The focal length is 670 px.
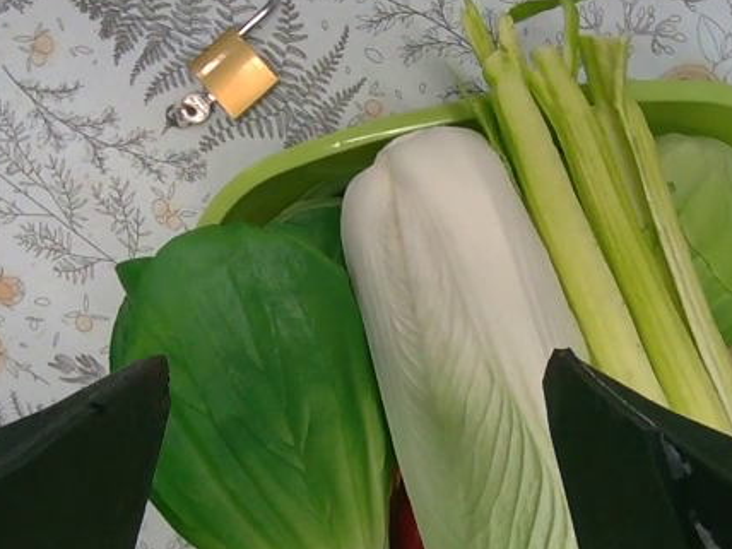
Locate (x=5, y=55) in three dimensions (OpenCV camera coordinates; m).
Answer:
(-0.191, -0.116, 0.355)

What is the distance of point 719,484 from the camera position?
78 mm

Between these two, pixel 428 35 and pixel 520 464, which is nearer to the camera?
pixel 520 464

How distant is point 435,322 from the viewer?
222mm

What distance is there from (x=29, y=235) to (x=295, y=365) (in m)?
0.215

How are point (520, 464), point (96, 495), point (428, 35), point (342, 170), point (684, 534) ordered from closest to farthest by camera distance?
1. point (684, 534)
2. point (96, 495)
3. point (520, 464)
4. point (342, 170)
5. point (428, 35)

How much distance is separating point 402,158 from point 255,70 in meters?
0.138

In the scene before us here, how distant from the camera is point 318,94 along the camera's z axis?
1.154ft

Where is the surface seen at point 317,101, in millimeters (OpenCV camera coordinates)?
(-25, -90, 352)

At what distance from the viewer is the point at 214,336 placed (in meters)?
0.222

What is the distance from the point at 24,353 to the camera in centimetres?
36.9

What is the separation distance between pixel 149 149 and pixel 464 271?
21.0 cm

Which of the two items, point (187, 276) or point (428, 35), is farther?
point (428, 35)

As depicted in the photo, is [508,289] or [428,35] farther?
[428,35]

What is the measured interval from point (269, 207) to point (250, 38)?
0.113m

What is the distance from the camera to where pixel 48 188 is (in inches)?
14.19

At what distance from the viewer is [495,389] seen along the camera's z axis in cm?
21.3

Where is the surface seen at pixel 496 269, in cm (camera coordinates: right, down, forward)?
(4.3, -0.2, 22.1)

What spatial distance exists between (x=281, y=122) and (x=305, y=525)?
20.9cm

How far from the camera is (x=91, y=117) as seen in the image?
356 mm

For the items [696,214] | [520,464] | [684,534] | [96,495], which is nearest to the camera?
[684,534]

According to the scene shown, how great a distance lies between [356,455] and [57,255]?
22.0 centimetres

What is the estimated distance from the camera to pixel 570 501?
5.19 inches
